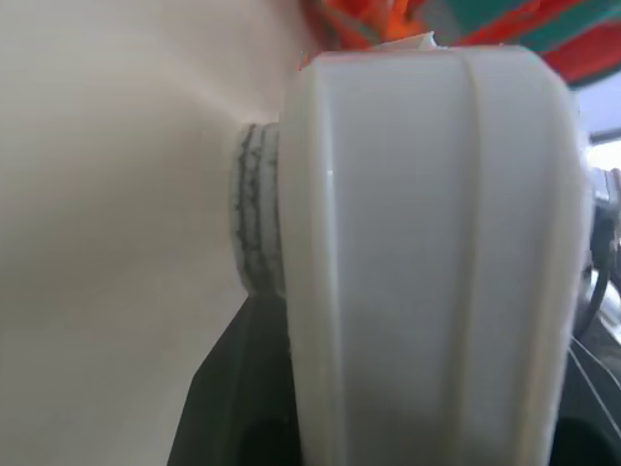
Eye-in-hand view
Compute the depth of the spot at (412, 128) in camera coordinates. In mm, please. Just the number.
57
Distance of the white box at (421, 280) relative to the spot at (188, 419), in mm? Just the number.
34
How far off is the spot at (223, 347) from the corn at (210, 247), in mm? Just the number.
Not found
